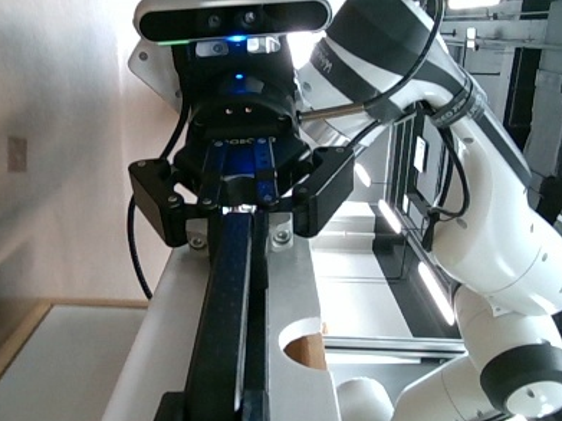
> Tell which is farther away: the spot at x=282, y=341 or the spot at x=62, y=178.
It's the spot at x=62, y=178.
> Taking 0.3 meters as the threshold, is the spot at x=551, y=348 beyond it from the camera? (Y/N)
Y
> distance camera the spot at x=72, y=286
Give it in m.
I'd estimate 0.485 meters.
